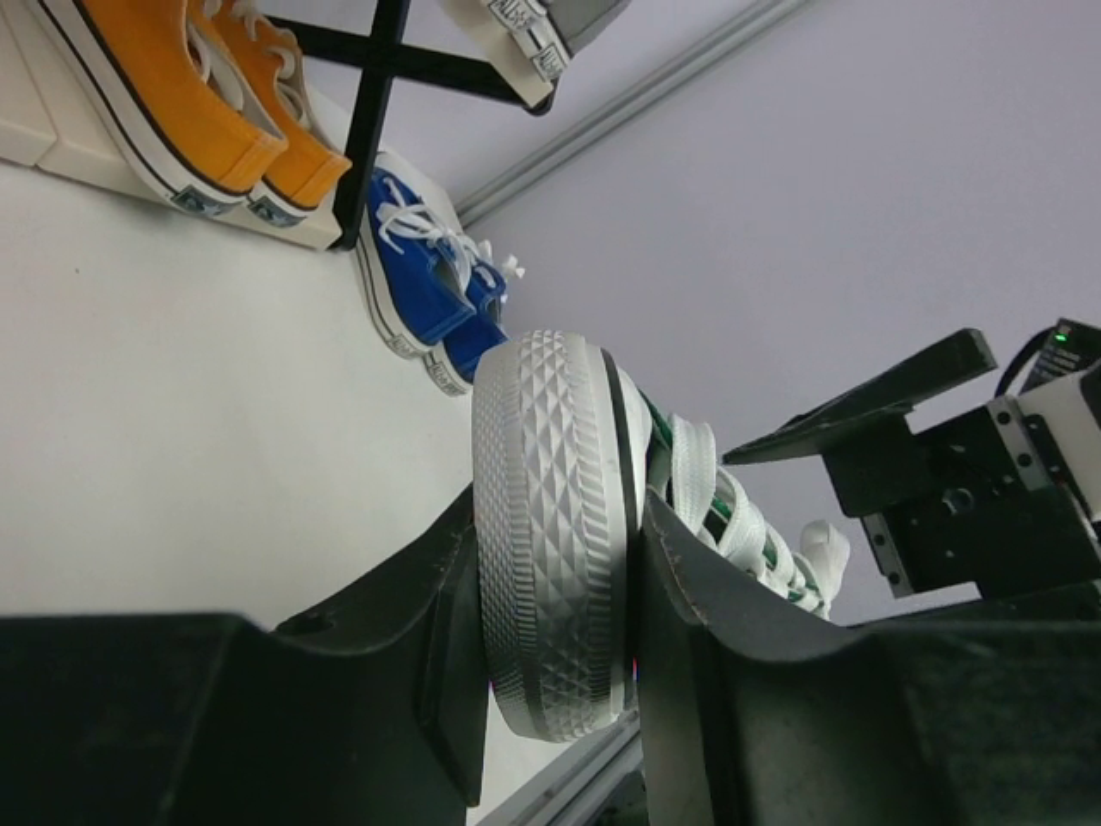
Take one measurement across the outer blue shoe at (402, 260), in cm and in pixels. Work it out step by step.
Physical size ≈ 9.8 cm
Opposite edges: (369, 295), (442, 220)
Size in the image = √((442 − 369)² + (295 − 220)²) = 105 px
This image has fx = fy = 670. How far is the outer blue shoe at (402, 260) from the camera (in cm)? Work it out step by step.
Distance = focal length × physical size / size in the image = 670 × 9.8 / 105 = 62.5 cm
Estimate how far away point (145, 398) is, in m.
0.337
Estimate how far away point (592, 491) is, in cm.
11.7
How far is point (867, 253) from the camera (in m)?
0.787
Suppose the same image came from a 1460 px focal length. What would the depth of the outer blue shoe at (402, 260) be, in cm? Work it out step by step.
Distance = focal length × physical size / size in the image = 1460 × 9.8 / 105 = 136.3 cm
